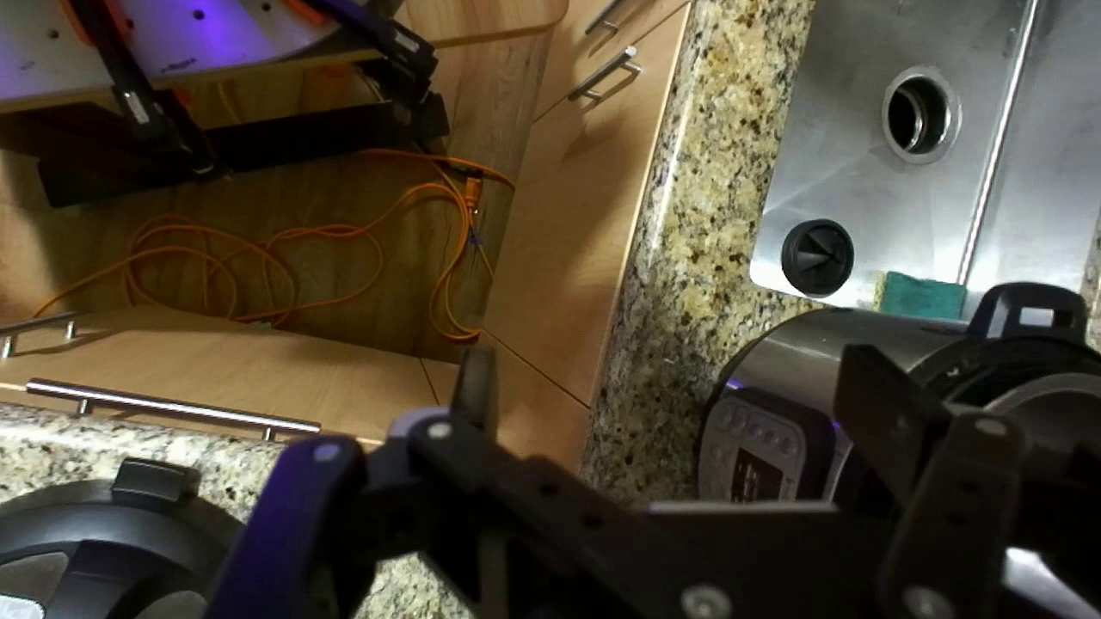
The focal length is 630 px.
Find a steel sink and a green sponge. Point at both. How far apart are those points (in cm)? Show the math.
Steel sink: pixel (826, 173), depth ~ 73.8 cm
Green sponge: pixel (923, 296), depth ~ 76.4 cm
Gap across the image ~ 19.3 cm
Depth gap = 76.4 - 73.8 = 2.6 cm
Distance = sqrt(gap across the image**2 + depth gap**2) = sqrt(19.3**2 + 2.6**2) = 19.5 cm
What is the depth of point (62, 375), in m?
0.506
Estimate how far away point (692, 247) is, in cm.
49.7
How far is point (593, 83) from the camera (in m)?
0.754
